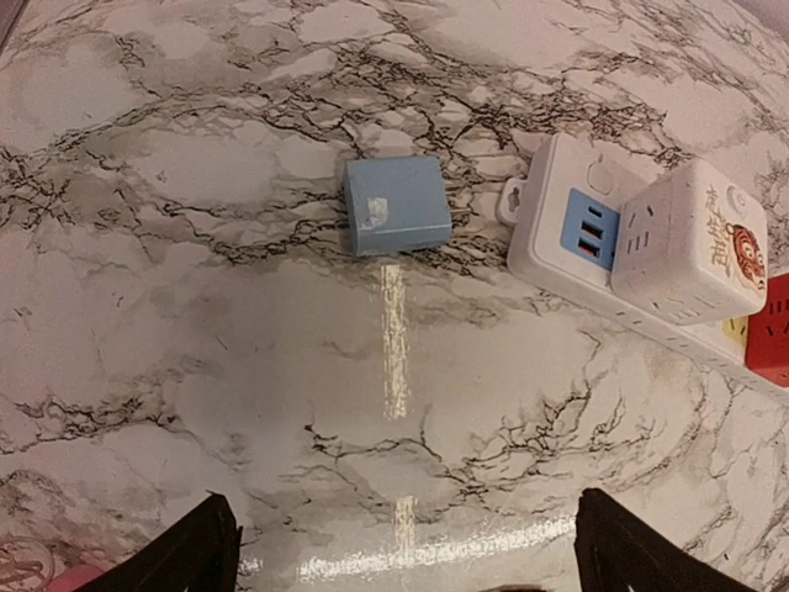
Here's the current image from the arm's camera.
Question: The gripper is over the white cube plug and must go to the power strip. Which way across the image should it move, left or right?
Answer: left

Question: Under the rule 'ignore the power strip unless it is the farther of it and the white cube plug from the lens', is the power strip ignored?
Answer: no

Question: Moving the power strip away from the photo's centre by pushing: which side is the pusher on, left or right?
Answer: left

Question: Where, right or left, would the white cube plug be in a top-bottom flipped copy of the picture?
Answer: right

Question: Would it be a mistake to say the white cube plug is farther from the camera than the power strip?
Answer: yes

